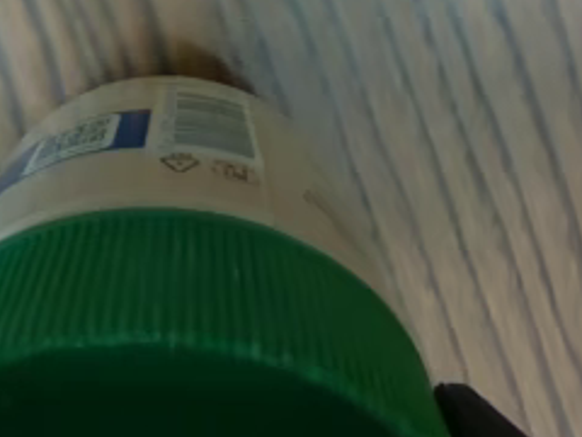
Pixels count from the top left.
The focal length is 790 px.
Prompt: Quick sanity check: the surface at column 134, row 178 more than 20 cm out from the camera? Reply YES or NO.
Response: NO.

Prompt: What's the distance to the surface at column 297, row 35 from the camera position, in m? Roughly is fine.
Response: 0.16 m.

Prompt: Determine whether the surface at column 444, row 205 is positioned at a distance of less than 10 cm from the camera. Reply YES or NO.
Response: NO.

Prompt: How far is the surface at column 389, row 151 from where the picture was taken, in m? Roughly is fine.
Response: 0.17 m.

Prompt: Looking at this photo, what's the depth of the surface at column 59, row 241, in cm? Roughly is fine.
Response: 8 cm.

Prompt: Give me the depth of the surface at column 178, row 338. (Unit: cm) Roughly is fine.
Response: 6 cm.

